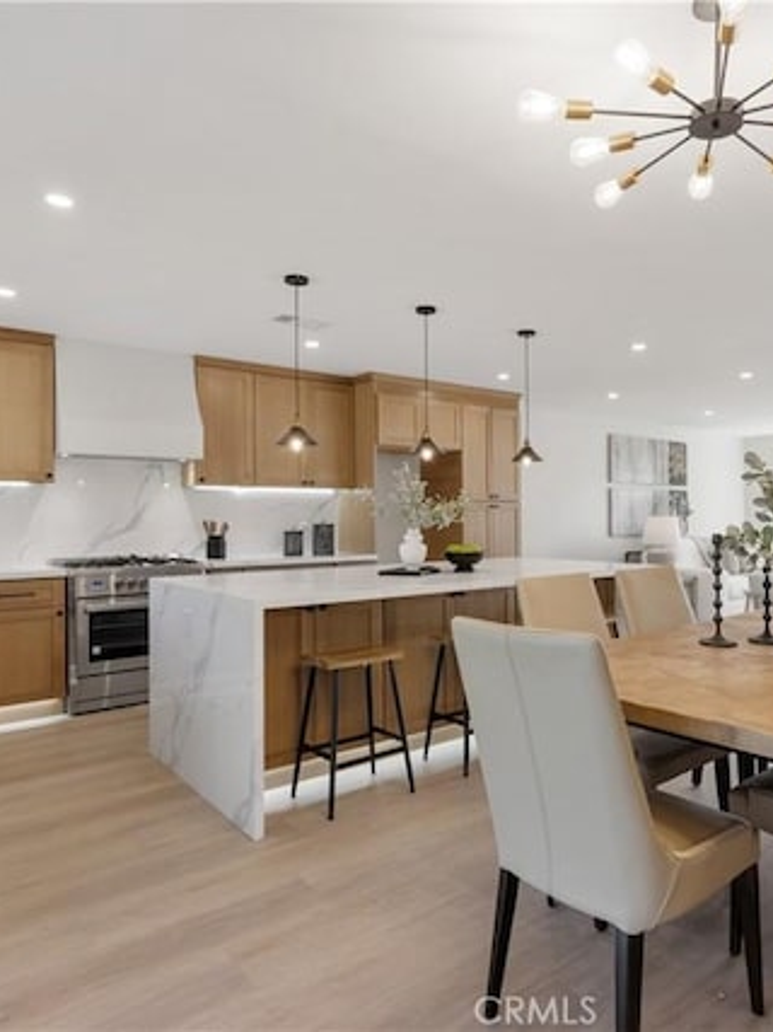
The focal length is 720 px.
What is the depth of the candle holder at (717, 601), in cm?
246.9
